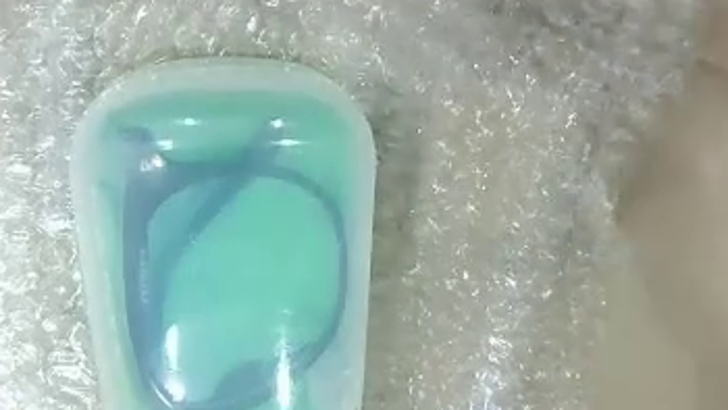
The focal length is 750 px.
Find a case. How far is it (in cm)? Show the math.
Position in the image: (227, 348)
Edge pixels: (95, 347), (363, 361)
Size in the image = sqrt((363 - 95)^2 + (361 - 347)^2) = 268 px
Actual size: about 6.2 cm
Distance = focal length * actual size / size in the image = 750 * 6.2 / 268 = 17.4 cm
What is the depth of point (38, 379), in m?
0.193
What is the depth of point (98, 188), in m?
0.150
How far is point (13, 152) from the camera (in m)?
0.165
